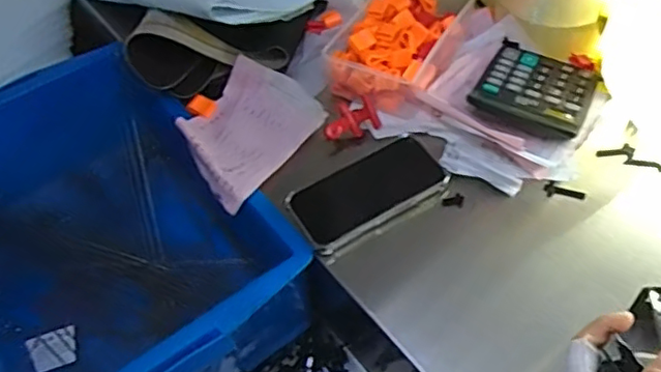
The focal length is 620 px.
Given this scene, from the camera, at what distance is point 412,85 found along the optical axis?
2.146 feet

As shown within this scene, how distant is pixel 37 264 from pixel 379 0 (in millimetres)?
494

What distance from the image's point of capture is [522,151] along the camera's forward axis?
23.78 inches

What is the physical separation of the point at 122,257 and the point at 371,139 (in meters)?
0.310

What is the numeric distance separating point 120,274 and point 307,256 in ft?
0.846

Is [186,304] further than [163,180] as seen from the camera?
No

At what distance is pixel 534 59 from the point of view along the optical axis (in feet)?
2.308

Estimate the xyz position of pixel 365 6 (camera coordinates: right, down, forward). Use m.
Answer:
(0.042, -0.207, 0.725)

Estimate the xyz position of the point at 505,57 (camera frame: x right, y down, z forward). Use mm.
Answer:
(200, -147, 705)

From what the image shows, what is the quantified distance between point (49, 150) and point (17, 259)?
0.458 feet

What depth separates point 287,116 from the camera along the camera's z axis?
679 mm

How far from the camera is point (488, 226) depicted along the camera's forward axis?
615mm

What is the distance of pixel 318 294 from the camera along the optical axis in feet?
2.188

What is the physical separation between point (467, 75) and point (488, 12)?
0.408ft

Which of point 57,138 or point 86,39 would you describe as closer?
point 57,138

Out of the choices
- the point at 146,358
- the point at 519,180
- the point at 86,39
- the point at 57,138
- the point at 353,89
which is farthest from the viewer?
the point at 86,39

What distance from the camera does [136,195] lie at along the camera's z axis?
2.678ft

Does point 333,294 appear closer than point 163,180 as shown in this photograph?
Yes

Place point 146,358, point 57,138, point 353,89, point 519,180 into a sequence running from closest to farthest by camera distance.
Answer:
point 146,358
point 519,180
point 353,89
point 57,138

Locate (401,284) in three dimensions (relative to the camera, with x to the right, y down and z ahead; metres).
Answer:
(0.072, 0.098, 0.620)

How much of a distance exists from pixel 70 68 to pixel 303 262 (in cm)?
39.5

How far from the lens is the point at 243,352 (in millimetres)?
654

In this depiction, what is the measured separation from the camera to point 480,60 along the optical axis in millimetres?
714
